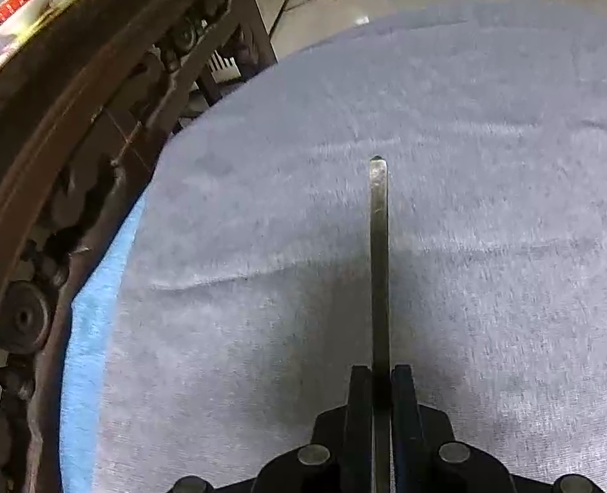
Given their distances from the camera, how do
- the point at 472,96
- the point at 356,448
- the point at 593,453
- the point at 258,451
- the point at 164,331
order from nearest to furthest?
the point at 356,448, the point at 593,453, the point at 258,451, the point at 164,331, the point at 472,96

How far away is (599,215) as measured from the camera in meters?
0.232

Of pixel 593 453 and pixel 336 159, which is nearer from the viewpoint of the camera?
pixel 593 453

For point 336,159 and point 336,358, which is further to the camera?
point 336,159

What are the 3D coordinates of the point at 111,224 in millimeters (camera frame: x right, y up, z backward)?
(-199, 25, -376)

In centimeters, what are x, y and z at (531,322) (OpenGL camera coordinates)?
(13.8, -4.5, -20.9)

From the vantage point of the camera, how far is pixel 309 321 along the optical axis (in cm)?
25.5

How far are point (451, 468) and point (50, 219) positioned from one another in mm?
350

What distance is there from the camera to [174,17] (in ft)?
1.496

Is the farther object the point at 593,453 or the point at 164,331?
the point at 164,331

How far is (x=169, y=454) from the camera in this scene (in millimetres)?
231

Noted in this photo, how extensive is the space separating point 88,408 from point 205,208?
0.647 feet

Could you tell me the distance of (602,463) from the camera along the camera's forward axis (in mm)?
149

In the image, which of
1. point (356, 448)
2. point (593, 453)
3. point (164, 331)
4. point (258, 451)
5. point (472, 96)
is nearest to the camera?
point (356, 448)

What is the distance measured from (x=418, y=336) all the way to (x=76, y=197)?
12.51 inches

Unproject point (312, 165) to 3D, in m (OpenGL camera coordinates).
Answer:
(0.006, 0.069, -0.335)

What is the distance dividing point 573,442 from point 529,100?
0.303 meters

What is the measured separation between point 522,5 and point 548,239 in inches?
16.98

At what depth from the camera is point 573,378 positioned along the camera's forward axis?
0.596ft

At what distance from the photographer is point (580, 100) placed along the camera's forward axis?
302 mm

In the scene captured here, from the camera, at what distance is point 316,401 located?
8.84 inches

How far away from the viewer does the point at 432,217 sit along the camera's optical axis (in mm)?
272

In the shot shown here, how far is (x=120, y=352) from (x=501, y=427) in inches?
10.89
